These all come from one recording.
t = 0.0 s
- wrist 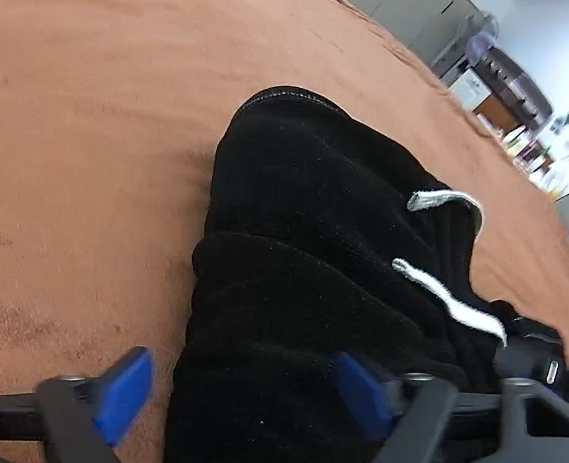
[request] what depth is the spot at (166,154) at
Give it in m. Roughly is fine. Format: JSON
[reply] {"result_m": 0.30}
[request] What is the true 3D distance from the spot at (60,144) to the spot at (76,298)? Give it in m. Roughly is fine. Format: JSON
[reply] {"result_m": 0.10}
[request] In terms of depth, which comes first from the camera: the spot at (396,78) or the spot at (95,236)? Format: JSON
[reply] {"result": "spot at (95,236)"}
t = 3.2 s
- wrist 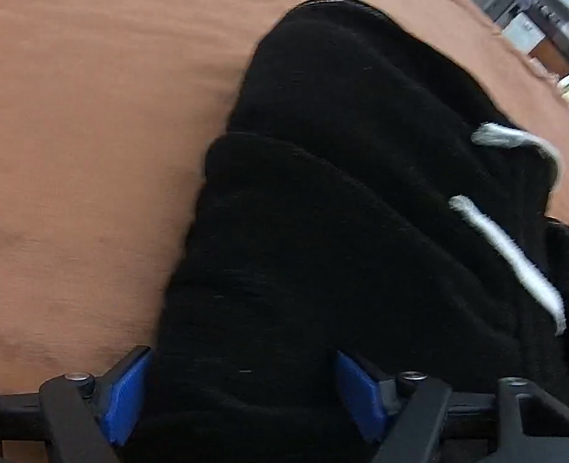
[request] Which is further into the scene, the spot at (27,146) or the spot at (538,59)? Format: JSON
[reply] {"result": "spot at (538,59)"}
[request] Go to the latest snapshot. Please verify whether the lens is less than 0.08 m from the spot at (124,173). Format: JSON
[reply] {"result": false}
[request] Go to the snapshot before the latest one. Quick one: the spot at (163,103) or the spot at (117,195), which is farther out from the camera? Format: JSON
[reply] {"result": "spot at (163,103)"}
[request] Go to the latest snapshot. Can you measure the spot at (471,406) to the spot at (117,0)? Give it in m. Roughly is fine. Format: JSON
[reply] {"result_m": 0.29}
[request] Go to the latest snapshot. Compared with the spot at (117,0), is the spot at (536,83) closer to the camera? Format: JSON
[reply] {"result": false}
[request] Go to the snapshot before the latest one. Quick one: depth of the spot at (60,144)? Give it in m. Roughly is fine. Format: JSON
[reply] {"result_m": 0.24}
